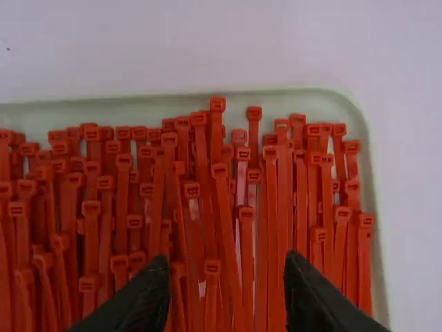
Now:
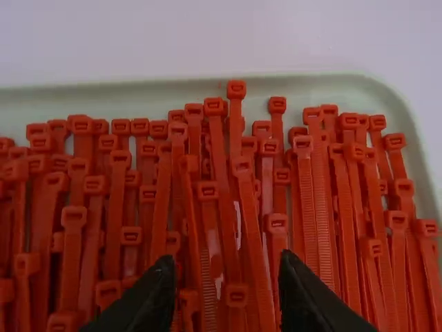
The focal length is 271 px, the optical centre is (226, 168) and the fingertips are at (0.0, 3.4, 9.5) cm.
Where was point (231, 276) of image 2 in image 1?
[209, 253]
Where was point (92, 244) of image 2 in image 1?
[106, 228]
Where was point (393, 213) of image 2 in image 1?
[339, 208]
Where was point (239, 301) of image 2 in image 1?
[215, 271]
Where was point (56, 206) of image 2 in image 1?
[77, 199]
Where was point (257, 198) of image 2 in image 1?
[232, 194]
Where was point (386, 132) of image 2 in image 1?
[345, 138]
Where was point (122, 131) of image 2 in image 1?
[125, 136]
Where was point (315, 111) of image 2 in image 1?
[285, 121]
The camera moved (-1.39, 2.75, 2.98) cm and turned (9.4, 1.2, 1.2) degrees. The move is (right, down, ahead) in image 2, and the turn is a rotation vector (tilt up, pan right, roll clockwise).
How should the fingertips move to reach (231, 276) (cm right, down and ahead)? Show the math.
Match in image 1: (209, 253)
Lens distortion: small
With the camera's turn undone = (209, 253) rotated by (-9.4, -1.2, -1.2) degrees = (204, 306)
Parallax in y = 306 - 276 = 30 px
Pixels from centre = 306 - 168 = 138 px
Depth = (focal length * move down - pixels from centre * move ahead) / parallax = (271 * 2.75 - 138 * 2.98) / 30 = (745.25 - 411.24) / 30 = 334.01 / 30 = 11.1 cm
Right of the camera = (x - centre x) * depth / focal length = (231 - 226) * 11.1 / 271 = 0.2 cm
Down from the camera = (y - centre y) * depth / focal length = (276 - 168) * 11.1 / 271 = 4.4 cm
From the fingertips = (right, down, depth) - fingertips = (0.2, 4.4, 11.1) - (0.0, 3.4, 9.5) = (0.2, 1.0, 1.6) cm
Between the fingers? maybe
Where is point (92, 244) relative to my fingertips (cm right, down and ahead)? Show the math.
Match in image 1: (106, 228)
Lens distortion: small
With the camera's turn undone = (106, 228) rotated by (-9.4, -1.2, -1.2) degrees = (94, 281)
Parallax in y = 281 - 244 = 37 px
Pixels from centre = 281 - 168 = 113 px
Depth = (focal length * move down - pixels from centre * move ahead) / parallax = (271 * 2.75 - 113 * 2.98) / 37 = (745.25 - 336.74) / 37 = 408.51 / 37 = 11.0 cm
Right of the camera = (x - centre x) * depth / focal length = (92 - 226) * 11.0 / 271 = -5.4 cm
Down from the camera = (y - centre y) * depth / focal length = (244 - 168) * 11.0 / 271 = 3.1 cm
From the fingertips = (right, down, depth) - fingertips = (-5.4, 3.1, 11.0) - (0.0, 3.4, 9.5) = (-5.4, -0.3, 1.5) cm
Between the fingers? no
